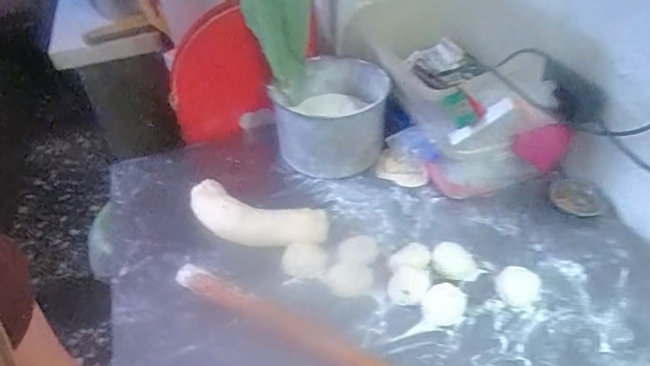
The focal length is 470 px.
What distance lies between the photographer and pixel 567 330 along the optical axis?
617 millimetres

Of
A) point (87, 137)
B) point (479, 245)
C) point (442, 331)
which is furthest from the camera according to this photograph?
point (87, 137)

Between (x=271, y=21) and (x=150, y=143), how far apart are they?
73.8 cm

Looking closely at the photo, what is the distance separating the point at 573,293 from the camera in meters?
0.654

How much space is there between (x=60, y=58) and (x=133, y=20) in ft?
0.911

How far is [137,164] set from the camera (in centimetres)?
92.7

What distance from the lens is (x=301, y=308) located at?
671 mm

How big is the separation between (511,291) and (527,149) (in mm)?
248

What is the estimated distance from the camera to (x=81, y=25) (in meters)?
1.404

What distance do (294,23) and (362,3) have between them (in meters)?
0.160

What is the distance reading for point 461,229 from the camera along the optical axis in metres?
0.755

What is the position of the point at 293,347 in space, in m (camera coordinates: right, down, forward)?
(-0.042, 0.219, 0.629)

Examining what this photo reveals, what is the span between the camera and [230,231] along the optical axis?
763mm

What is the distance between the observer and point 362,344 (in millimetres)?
629

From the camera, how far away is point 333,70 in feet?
2.966

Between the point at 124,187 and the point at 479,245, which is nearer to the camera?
the point at 479,245

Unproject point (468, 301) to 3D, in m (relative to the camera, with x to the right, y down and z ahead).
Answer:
(0.197, 0.162, 0.647)

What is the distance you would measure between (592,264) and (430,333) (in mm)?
270

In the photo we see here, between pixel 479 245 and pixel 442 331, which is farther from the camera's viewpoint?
pixel 479 245

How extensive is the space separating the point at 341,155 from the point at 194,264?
0.295 m

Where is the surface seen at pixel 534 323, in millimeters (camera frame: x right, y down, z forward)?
(279, 186, 628)

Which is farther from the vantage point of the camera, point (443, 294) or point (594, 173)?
point (594, 173)

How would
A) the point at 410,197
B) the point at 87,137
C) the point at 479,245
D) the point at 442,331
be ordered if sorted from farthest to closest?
the point at 87,137, the point at 410,197, the point at 479,245, the point at 442,331
